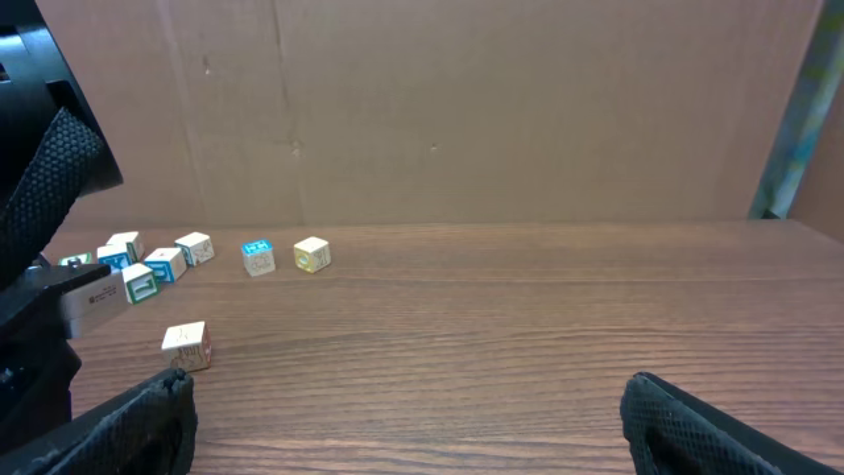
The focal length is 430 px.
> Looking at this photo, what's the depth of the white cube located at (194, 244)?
It's roughly 524 millimetres from the lens.
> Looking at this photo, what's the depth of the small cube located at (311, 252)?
It's roughly 501 millimetres from the lens.
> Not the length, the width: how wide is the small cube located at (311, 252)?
Best guess: 39 millimetres.
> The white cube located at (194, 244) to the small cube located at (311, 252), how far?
About 153 millimetres apart.
